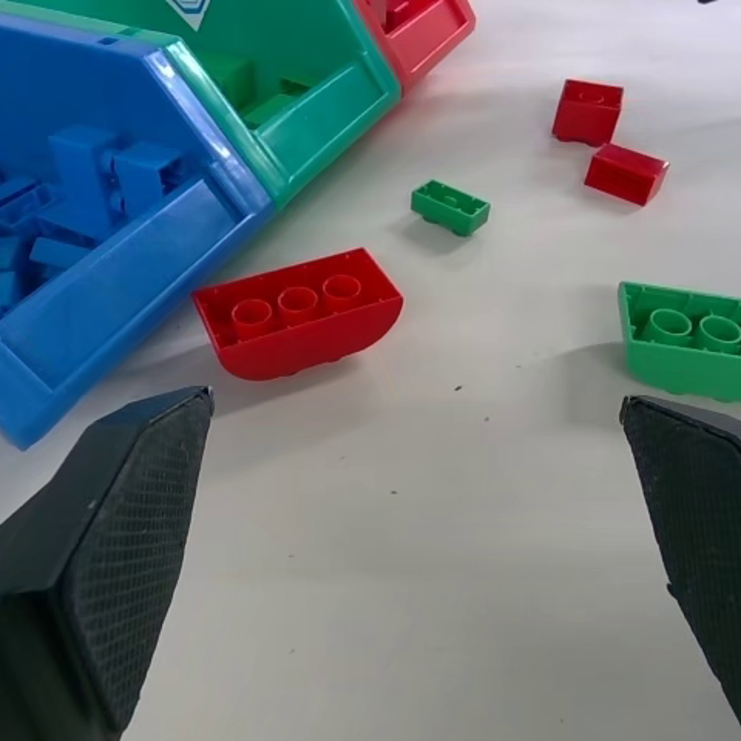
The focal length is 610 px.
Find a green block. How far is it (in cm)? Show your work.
Position in the image: (723, 348)
Edges: (720, 399), (735, 298)
Size in the image = √((735 − 720)² + (399 − 298)²) = 102 px
True size ≈ 3.4 cm
Distance from the camera = focal length × true size ÷ size in the image = 610 × 3.4 ÷ 102 = 20.3 cm
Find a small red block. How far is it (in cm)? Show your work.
Position in the image: (624, 173)
Edges: (592, 163), (659, 185)
Size in the image = √((659 − 592)² + (185 − 163)²) = 71 px
True size ≈ 3.2 cm
Distance from the camera = focal length × true size ÷ size in the image = 610 × 3.2 ÷ 71 = 27.5 cm
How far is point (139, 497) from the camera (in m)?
0.07
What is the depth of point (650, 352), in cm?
18.9
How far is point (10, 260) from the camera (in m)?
0.22
